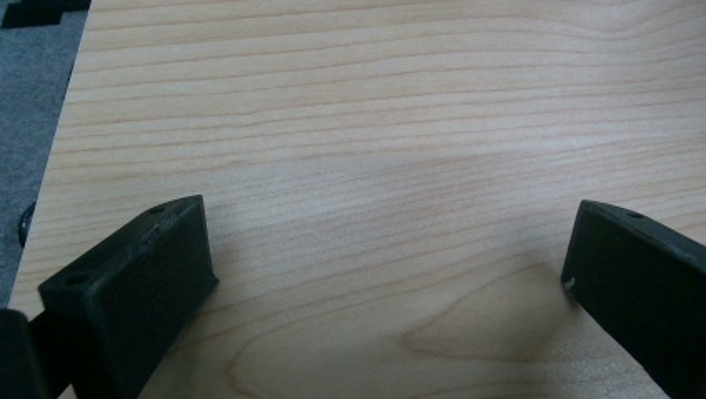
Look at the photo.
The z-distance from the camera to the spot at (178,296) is 7.1 centimeters.
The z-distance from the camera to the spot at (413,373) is 8.9 centimeters.
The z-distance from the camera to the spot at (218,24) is 13.8 centimeters.
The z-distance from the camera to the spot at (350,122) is 12.0 centimeters.
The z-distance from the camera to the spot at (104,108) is 12.1 centimeters.
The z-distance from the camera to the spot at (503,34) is 13.8 centimeters.
